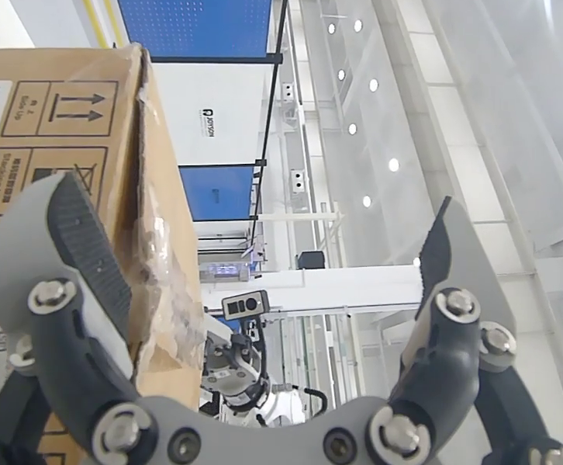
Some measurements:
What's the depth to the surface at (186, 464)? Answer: ~2.5 in
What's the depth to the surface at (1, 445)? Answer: ~2.9 in
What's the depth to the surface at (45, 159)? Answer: ~6.1 in
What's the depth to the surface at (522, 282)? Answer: ~204.9 in
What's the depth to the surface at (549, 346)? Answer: ~198.4 in
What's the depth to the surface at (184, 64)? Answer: ~96.4 in
